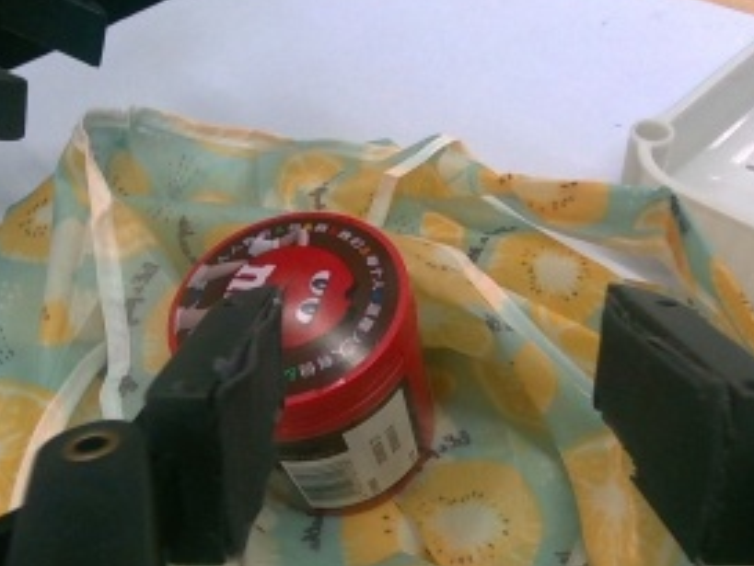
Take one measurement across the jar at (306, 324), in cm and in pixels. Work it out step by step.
Physical size ≈ 8.7 cm
Opposite edges: (229, 236), (420, 454)
Size in pixels = √((420 - 229)² + (454 - 236)²) = 290 px
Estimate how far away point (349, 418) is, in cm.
14.8
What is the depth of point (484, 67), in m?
0.344
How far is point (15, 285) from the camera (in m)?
0.212
